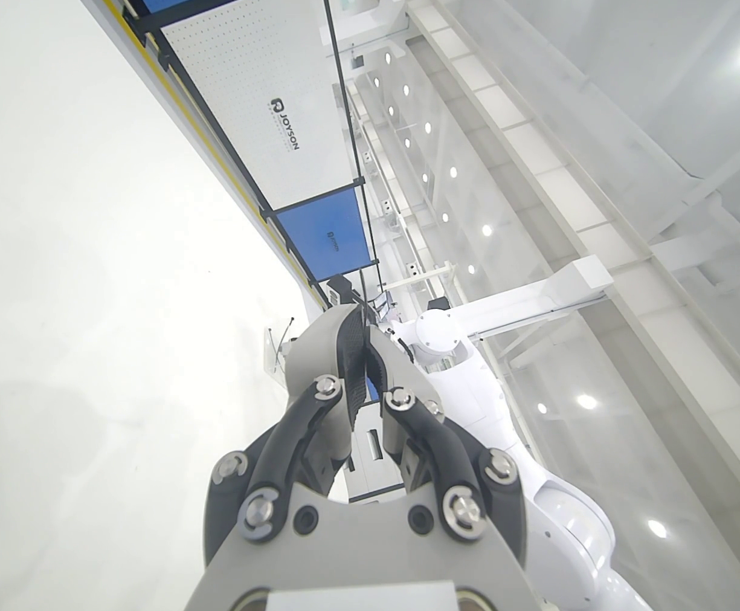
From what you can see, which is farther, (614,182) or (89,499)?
(614,182)

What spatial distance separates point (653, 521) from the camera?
2694mm

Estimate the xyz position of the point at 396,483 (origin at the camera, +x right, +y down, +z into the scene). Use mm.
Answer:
(100, 671, 996)

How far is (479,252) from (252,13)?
435.8 cm

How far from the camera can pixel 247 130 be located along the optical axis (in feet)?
6.719

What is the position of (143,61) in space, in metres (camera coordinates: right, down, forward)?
(-1.201, -1.295, 1.440)

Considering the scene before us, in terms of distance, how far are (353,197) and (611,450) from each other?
4144 millimetres

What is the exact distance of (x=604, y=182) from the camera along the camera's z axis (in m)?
3.077

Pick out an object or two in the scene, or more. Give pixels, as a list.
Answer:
- stand (278, 350)

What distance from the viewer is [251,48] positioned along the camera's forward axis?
1632mm

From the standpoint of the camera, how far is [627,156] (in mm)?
2791

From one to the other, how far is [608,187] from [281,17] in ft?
11.160

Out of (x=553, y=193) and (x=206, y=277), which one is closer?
(x=206, y=277)

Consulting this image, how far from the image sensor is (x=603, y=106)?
2.871 m

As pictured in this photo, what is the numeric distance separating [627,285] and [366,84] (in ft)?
21.418

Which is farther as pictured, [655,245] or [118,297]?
[655,245]

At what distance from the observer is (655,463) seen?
2.661 metres

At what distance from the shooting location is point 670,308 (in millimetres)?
2433
